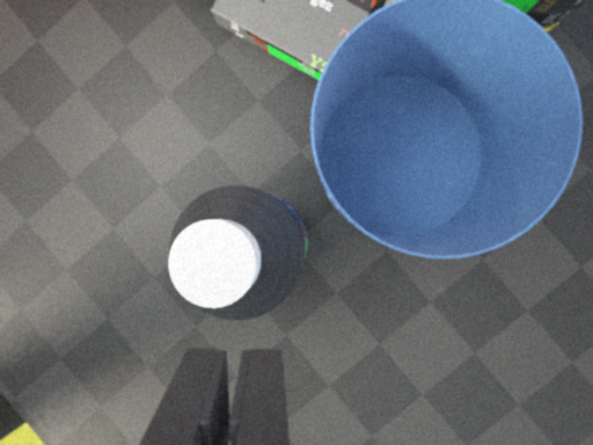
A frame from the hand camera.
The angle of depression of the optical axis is 87 deg.
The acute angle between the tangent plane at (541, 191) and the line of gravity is 2 deg.
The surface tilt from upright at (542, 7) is 0 deg.
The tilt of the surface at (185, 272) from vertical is 90 deg.
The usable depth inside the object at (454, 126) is 0.086 metres.
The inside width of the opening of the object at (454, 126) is 0.107 metres.
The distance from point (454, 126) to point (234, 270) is 0.180 metres.
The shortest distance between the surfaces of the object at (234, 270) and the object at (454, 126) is 0.018 metres.
